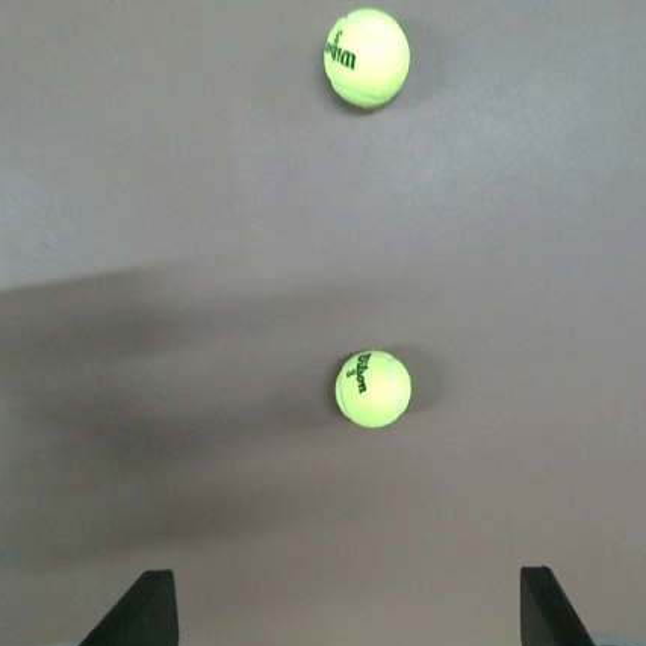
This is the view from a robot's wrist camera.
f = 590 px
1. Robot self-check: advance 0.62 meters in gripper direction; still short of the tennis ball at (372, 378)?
no
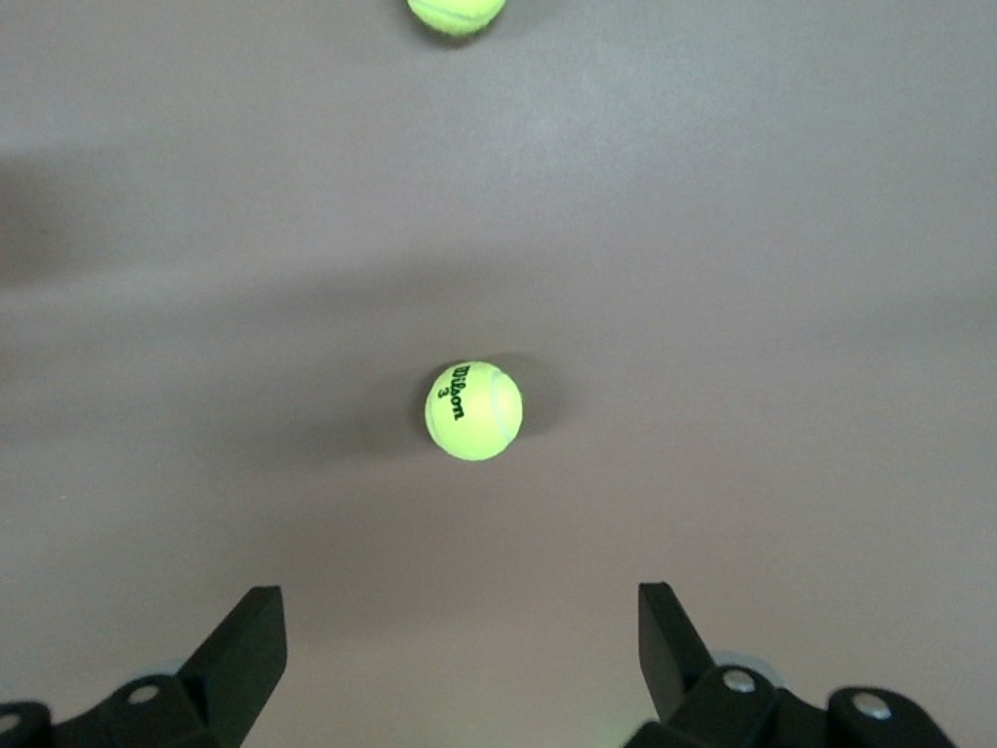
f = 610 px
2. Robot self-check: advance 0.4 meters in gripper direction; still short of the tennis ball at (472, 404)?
no
